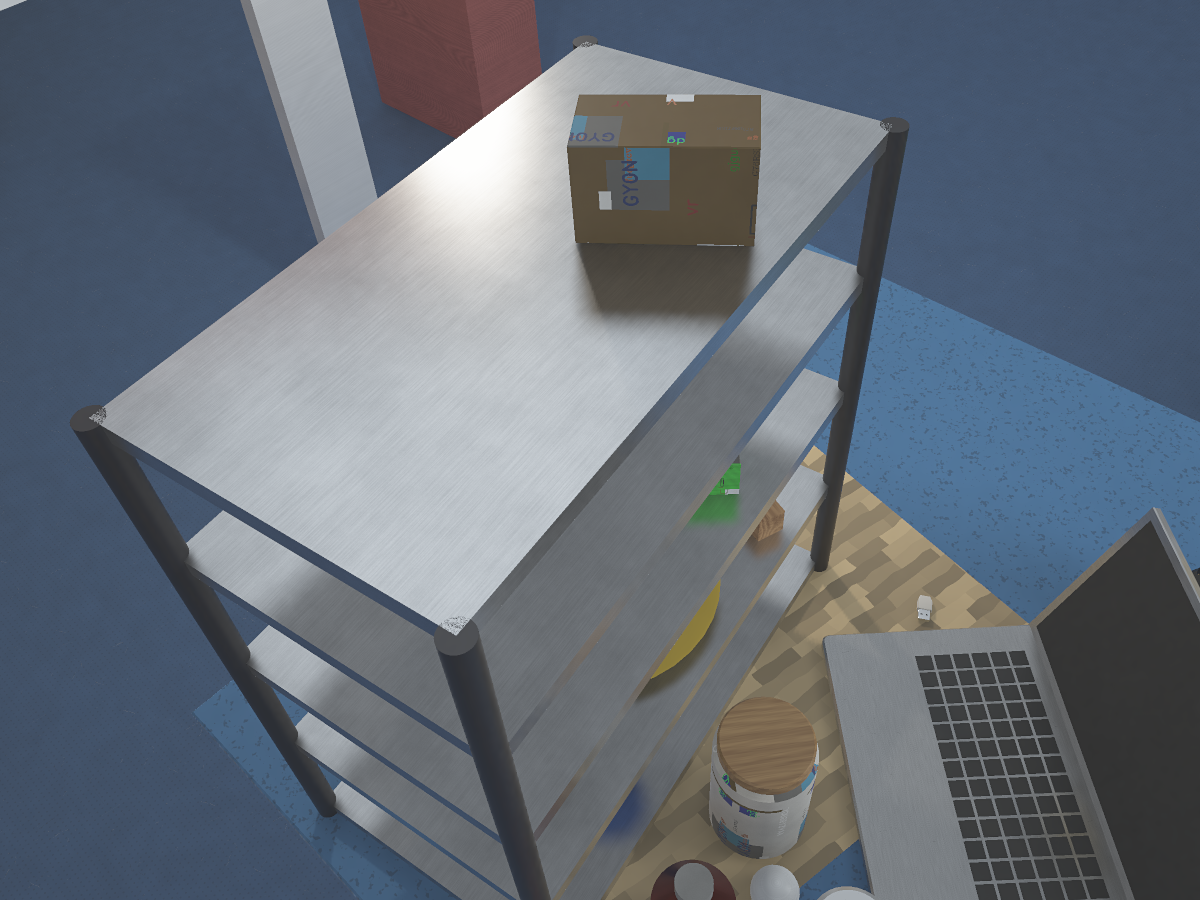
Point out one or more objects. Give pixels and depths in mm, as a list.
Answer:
- jar (762, 777): 833 mm
- USB stick (924, 608): 1095 mm

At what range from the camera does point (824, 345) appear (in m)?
1.39

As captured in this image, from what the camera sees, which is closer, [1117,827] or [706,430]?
[706,430]

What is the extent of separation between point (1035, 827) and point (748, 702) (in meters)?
0.30

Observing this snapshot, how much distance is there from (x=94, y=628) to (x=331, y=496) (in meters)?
1.91

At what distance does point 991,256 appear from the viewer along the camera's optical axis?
2822 mm

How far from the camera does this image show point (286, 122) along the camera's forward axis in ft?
7.88

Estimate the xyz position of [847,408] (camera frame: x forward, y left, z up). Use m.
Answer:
(0.949, -0.229, 0.038)

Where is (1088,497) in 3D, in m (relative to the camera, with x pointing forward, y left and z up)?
(1.191, -0.567, -0.055)

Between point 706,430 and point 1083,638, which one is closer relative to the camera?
point 706,430

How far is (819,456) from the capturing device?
4.120 ft

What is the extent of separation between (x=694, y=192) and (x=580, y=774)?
1.315 ft

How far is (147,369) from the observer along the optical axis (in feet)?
8.89

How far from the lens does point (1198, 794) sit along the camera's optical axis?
83.0 cm

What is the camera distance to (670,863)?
939 mm

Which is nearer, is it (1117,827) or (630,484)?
(630,484)

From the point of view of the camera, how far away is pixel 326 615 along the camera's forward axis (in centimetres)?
64.7

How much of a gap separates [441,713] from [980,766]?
23.77 inches
